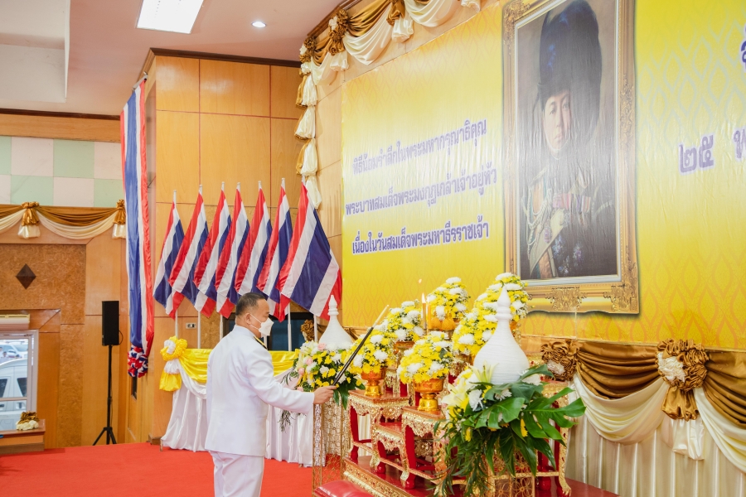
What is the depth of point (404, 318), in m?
4.816
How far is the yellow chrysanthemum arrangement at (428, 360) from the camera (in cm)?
407.4
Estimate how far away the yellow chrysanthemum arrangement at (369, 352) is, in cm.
461.7
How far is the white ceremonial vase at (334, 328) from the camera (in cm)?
543.4
